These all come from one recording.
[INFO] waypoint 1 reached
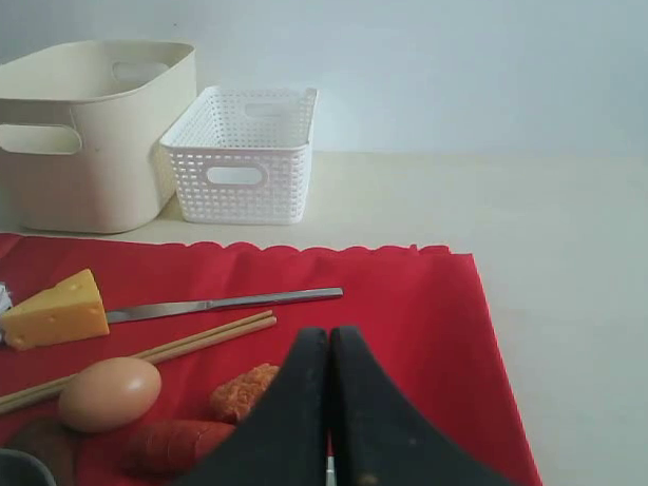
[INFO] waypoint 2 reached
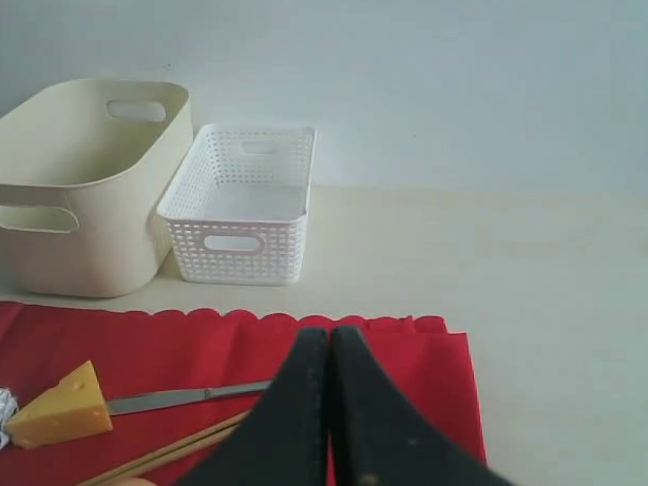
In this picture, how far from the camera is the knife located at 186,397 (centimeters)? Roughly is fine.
44
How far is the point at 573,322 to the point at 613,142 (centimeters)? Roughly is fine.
27
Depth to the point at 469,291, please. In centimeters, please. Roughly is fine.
55
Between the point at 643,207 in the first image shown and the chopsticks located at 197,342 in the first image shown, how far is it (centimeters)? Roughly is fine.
50
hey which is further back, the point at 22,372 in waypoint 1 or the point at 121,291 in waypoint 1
point at 121,291 in waypoint 1
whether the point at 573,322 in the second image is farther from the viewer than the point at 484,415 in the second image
yes
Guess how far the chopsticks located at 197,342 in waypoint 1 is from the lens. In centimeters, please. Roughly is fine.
39
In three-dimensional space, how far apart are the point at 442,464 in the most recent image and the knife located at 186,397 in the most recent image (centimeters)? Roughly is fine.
41
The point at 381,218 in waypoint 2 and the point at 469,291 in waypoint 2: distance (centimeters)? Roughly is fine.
15
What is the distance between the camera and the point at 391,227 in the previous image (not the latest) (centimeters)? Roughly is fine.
54
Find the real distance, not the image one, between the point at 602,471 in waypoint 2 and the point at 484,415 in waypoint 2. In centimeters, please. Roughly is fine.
9
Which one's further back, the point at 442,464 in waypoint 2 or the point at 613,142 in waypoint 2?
point at 613,142 in waypoint 2
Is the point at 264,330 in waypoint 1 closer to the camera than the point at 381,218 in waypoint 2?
yes
